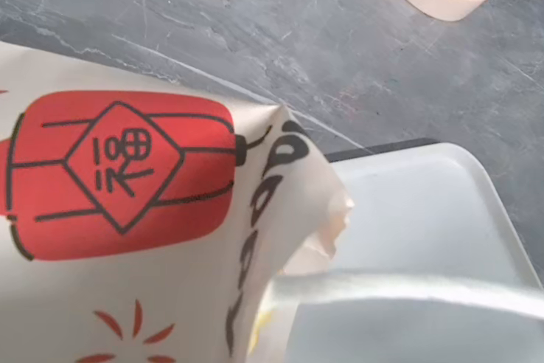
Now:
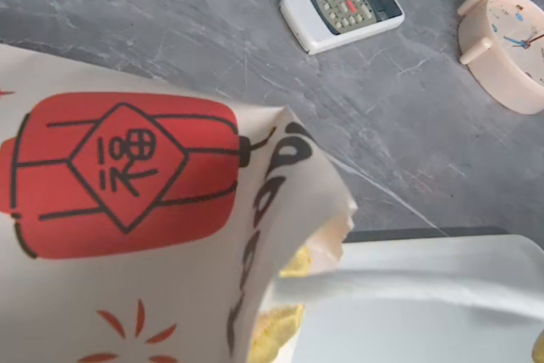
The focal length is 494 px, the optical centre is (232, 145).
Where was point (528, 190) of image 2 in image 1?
[458, 97]
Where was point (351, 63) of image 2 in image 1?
out of view
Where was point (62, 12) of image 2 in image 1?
out of view
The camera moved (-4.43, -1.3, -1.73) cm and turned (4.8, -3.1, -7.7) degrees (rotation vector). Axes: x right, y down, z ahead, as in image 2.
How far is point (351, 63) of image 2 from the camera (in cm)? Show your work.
Match in image 1: out of view, so can't triangulate
Depth by eye: about 43.9 cm
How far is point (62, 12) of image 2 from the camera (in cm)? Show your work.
Match in image 1: out of view, so can't triangulate
Depth by eye: about 34.2 cm
